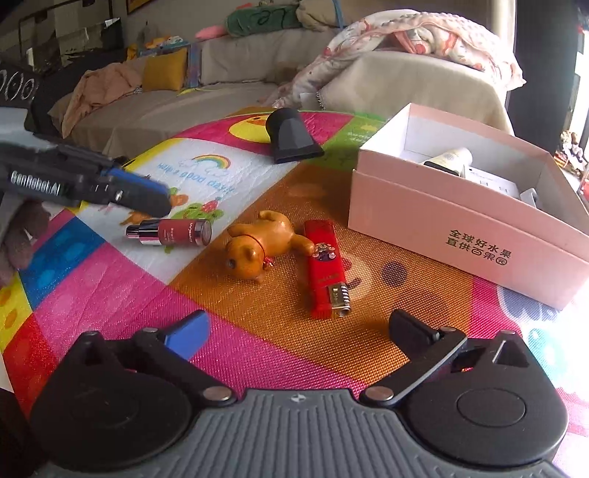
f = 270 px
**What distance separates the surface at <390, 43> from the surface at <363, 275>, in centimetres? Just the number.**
47.1

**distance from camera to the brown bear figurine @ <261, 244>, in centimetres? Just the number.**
16.5

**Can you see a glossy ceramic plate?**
nope

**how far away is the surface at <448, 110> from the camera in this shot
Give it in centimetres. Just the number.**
36.3

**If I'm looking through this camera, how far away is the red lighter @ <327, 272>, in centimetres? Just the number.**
16.4

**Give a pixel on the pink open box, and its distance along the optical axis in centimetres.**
<468, 228>, 15.2 cm

